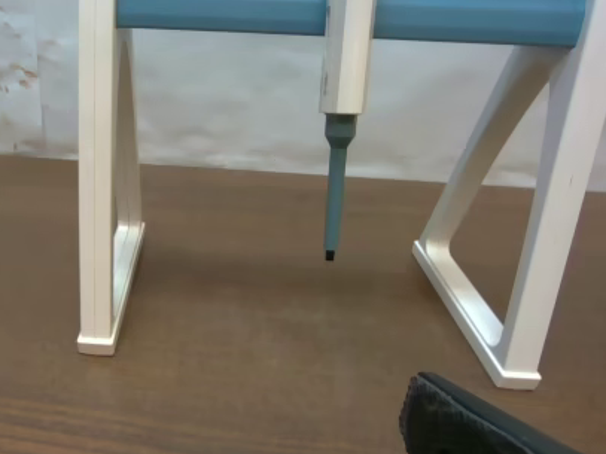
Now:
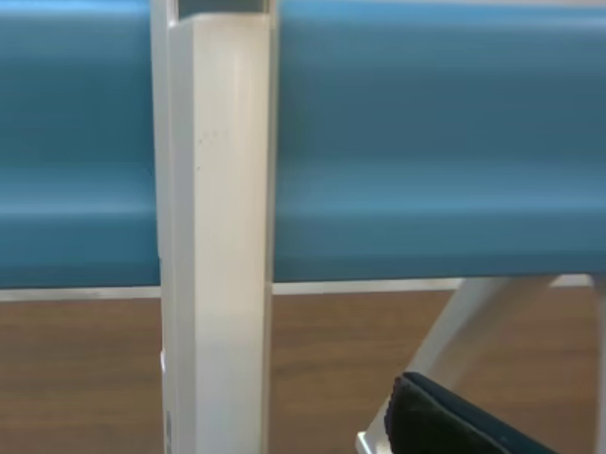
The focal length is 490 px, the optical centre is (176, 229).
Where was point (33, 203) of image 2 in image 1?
out of view
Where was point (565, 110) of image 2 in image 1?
out of view
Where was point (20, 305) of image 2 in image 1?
[170, 161]
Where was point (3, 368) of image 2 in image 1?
[165, 191]
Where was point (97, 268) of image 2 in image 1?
[303, 22]
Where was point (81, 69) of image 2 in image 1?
out of view
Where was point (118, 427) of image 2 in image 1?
[249, 226]
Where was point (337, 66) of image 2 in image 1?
out of view
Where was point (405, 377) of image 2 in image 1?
on the gripper
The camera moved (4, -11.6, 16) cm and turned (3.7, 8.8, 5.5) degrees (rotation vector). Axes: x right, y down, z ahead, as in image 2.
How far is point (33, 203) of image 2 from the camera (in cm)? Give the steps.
Same point in image 1: out of view, so can't triangulate
Depth ≈ 12.8 cm
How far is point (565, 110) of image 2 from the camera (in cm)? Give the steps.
Same point in image 1: out of view, so can't triangulate
Depth ≈ 13.0 cm
